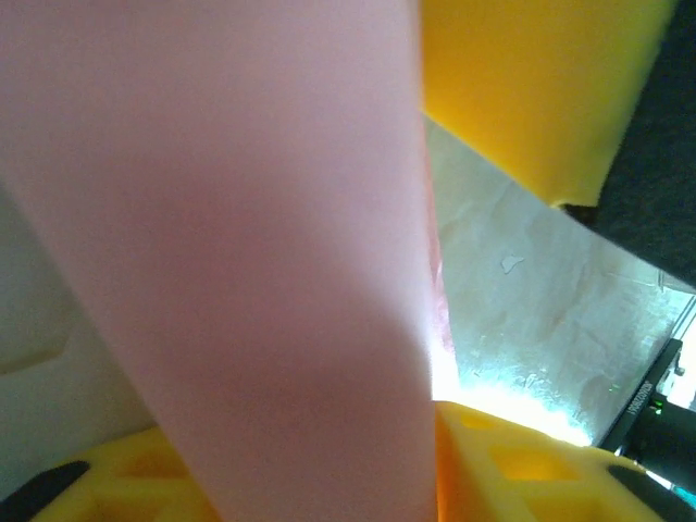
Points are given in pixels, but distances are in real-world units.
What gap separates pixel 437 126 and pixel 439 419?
0.071 meters

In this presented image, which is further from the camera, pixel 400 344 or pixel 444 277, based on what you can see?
pixel 444 277

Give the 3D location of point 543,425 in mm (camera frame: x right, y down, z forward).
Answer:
(108, 86, 225)

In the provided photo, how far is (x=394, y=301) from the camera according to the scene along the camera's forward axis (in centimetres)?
6.4

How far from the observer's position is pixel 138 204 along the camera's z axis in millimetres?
51

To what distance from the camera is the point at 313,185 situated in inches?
2.16

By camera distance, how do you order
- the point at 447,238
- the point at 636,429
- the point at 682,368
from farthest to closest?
1. the point at 682,368
2. the point at 636,429
3. the point at 447,238

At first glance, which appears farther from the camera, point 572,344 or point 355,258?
point 572,344

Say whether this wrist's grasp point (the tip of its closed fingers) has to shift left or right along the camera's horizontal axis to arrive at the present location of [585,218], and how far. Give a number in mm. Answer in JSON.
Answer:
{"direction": "right", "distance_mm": 32}

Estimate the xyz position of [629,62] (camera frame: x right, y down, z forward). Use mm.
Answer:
(32, -22, 47)

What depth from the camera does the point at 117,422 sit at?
0.074m

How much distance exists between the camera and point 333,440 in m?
0.061

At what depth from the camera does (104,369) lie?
70 mm

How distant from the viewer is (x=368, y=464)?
0.064 meters

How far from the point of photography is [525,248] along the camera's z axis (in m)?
0.159

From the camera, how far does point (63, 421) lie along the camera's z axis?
0.224 ft

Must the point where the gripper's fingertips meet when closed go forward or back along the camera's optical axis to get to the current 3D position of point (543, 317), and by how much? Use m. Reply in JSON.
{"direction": "forward", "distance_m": 0.093}

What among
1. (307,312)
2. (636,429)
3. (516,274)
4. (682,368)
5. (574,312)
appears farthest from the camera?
(682,368)

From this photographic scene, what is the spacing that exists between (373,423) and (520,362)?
0.141 m

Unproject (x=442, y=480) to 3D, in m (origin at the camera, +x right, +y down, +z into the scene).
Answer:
(0.018, 0.039, 0.077)

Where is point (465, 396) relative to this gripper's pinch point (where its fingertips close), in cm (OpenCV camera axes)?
(4.6, 1.5, 6.4)

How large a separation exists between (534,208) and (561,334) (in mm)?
84

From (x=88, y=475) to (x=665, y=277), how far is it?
37.3 cm

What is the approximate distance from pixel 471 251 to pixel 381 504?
8.7cm

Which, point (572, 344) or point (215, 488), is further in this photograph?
point (572, 344)

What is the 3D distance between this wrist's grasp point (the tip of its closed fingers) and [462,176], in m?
0.074

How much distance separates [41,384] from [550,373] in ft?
0.699
